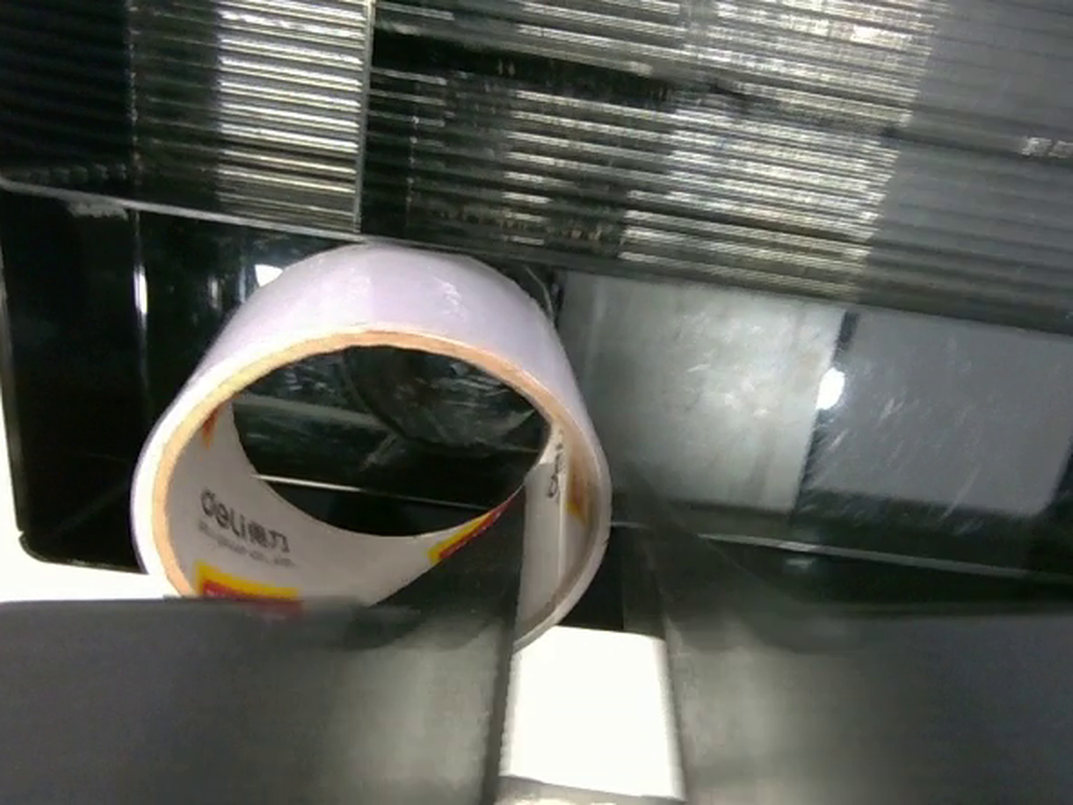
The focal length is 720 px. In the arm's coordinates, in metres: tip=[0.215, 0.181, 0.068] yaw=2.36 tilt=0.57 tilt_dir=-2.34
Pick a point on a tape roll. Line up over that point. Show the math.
Tape roll: pixel (214, 533)
Where the gripper would land: (587, 466)
Error right in the image ≈ -0.071 m
Error up in the image ≈ -0.007 m
Image right, in the arm's axes = (cos(yaw), sin(yaw)) = (cos(2.36), sin(2.36)) = (-0.710, 0.704)
Image up, in the arm's axes = (-sin(yaw), cos(yaw)) = (-0.704, -0.710)
Move = error right × image right + error up × image up = -0.071 × (-0.710, 0.704) + (-0.007) × (-0.704, -0.710) = (0.055, -0.045) m
Target = tip + move = (0.215, 0.181) + (0.055, -0.045) = (0.270, 0.136) m
Distance to move = √(0.055² + (-0.045)²) = 0.071 m
Already lined up (within 0.02 m)? 0.071 ≥ 0.02, so no
